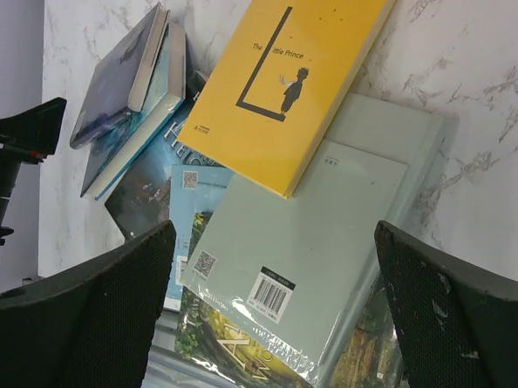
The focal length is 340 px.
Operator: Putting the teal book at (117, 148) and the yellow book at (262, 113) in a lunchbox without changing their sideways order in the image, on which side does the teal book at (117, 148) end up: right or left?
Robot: Left
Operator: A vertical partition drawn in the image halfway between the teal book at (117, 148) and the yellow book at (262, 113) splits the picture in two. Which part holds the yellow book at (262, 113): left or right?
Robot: Right
